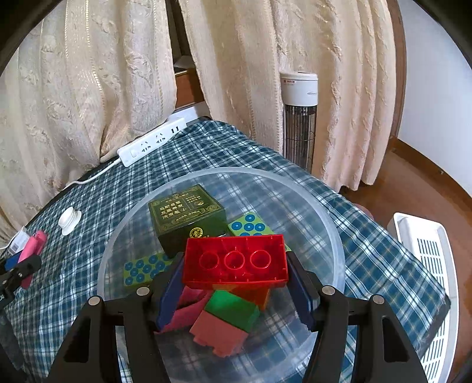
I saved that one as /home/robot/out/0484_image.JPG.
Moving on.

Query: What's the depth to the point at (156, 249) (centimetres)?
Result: It's 18.7 cm away.
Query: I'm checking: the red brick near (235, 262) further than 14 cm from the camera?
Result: No.
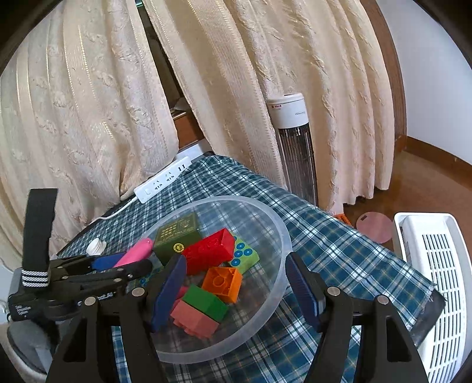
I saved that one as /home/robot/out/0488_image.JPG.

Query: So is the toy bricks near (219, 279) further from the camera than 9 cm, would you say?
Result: Yes.
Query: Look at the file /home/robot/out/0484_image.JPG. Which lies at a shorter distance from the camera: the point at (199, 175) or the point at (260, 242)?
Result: The point at (260, 242).
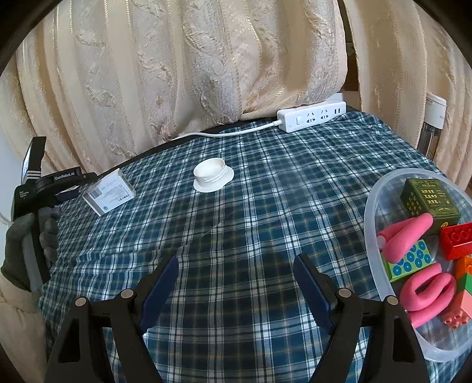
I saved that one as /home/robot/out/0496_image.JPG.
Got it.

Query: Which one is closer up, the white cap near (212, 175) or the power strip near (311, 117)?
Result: The white cap sits closer.
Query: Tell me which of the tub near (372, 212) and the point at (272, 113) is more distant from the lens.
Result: The point at (272, 113).
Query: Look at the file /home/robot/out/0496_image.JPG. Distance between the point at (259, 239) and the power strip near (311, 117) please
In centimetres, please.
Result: I'd say 29.7 cm.
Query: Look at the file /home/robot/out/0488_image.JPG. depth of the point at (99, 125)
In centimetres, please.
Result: Looks like 37.2 cm.
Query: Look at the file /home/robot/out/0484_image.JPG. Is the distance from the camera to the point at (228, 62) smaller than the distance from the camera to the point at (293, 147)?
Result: Yes.
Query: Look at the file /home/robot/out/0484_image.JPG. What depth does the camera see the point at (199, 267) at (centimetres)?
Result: The depth is 10.5 cm.
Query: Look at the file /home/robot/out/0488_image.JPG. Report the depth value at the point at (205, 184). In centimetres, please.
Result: The point at (205, 184) sits about 39.6 cm away.
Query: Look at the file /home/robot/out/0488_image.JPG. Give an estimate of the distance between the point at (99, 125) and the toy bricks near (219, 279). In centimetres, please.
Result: Close to 53.0 cm.
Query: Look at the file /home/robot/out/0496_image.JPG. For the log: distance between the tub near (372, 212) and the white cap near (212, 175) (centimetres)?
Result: About 20.0 cm apart.
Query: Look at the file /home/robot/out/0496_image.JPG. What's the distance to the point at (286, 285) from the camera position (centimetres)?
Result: Somewhere near 14.1 cm.
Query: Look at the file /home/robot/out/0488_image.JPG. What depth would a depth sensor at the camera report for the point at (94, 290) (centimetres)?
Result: Roughly 9.7 cm from the viewpoint.
